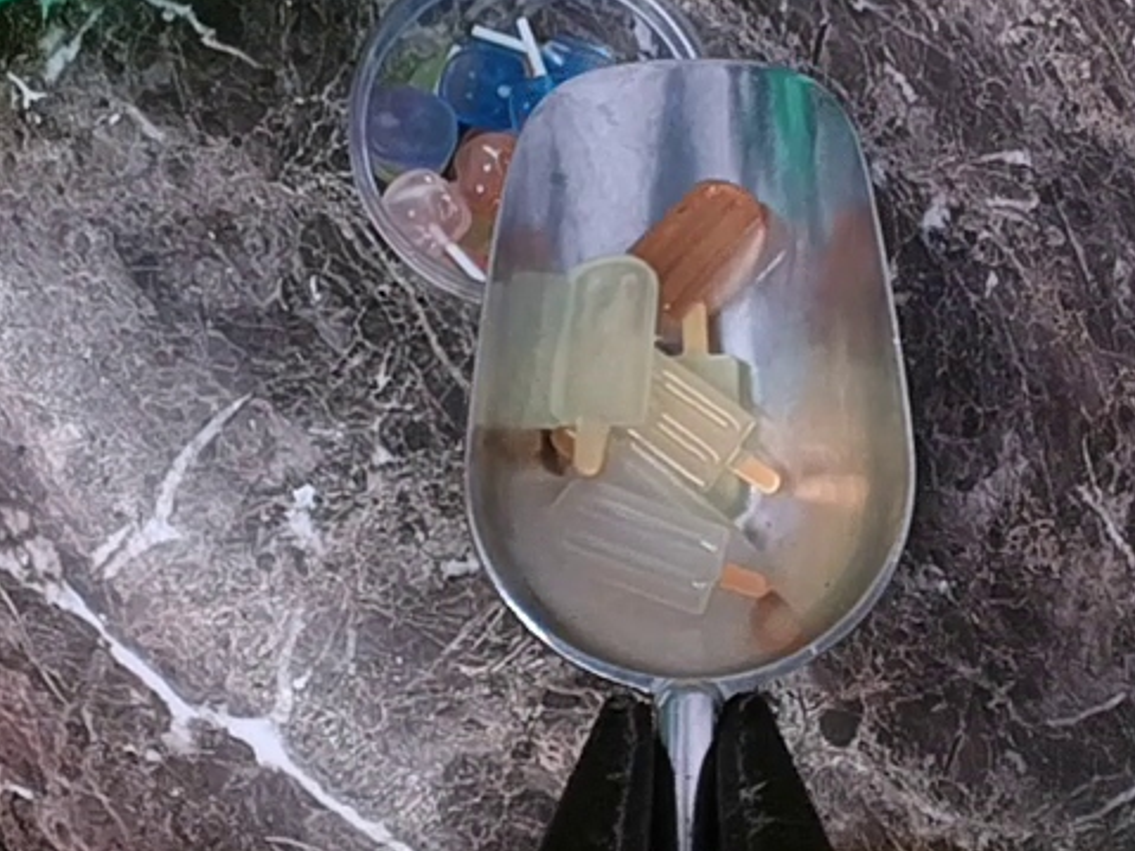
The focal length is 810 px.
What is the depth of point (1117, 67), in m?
0.292
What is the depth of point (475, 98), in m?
0.201
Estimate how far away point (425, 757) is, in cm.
20.3
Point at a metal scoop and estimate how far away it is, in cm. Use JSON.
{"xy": [614, 148], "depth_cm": 12.5}
